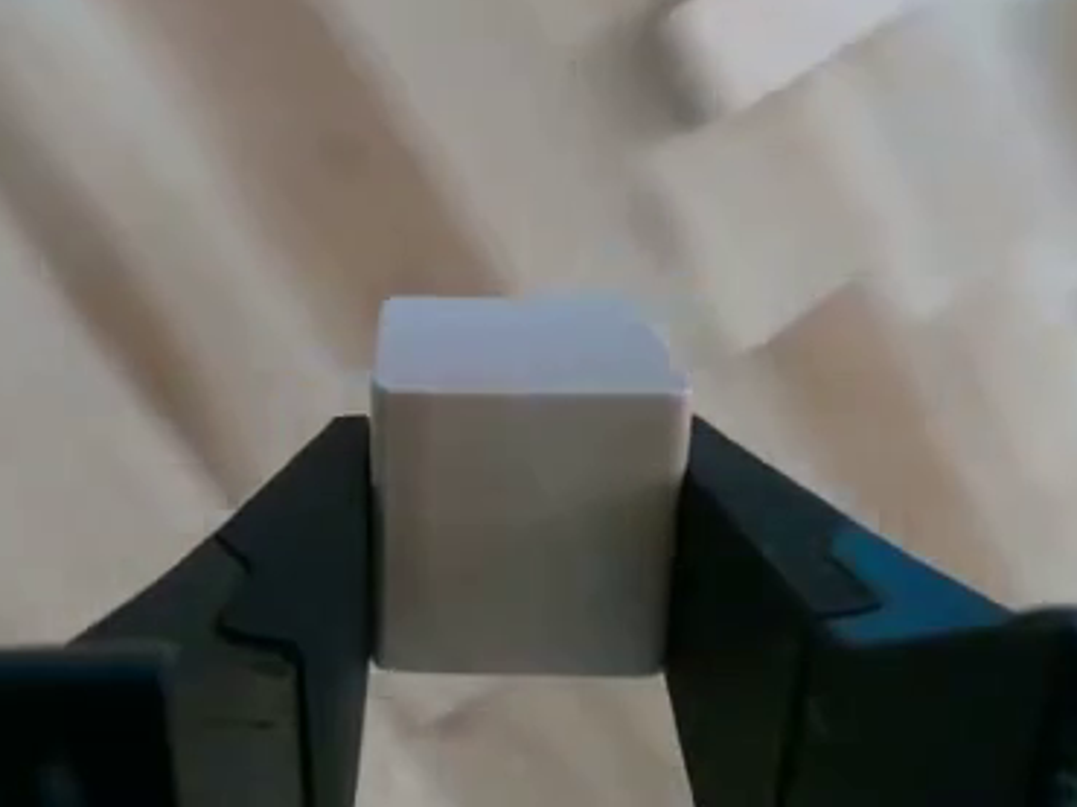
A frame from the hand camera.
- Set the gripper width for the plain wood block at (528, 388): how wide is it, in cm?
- 2.7 centimetres.
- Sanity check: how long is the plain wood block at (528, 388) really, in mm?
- 40 millimetres.
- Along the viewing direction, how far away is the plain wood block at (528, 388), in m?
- 0.083 metres.
